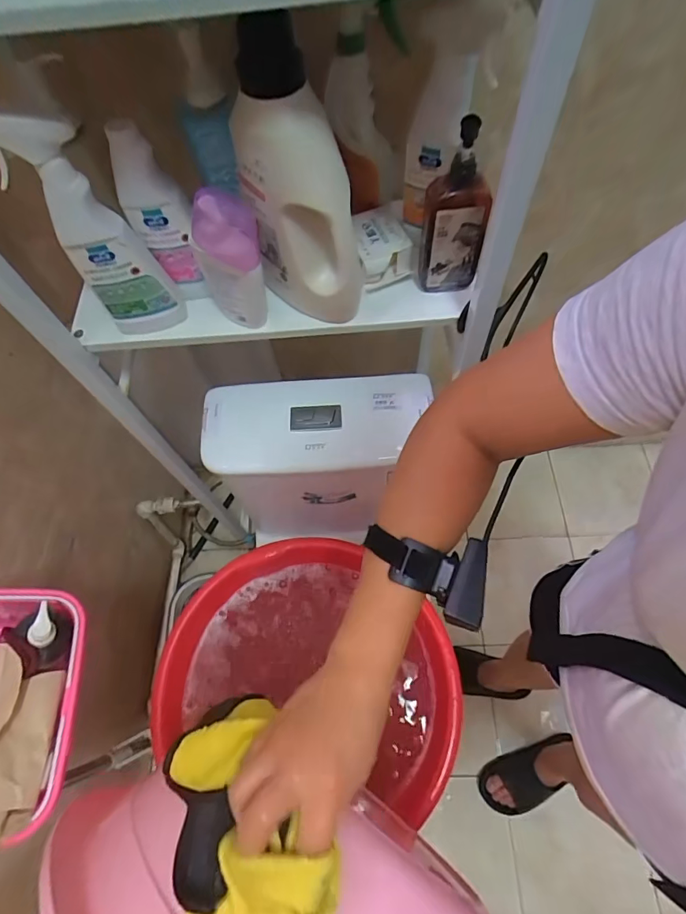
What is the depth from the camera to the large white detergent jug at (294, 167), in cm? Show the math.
Edges: (251, 13), (332, 322)
True size across the line of sight ≈ 34.1 cm
Size in the image = √((332 − 251)² + (322 − 13)²) = 319 px
Focal length ≈ 460 px
Depth = focal length × true size ÷ size in the image = 460 × 34.1 ÷ 319 = 49.2 cm
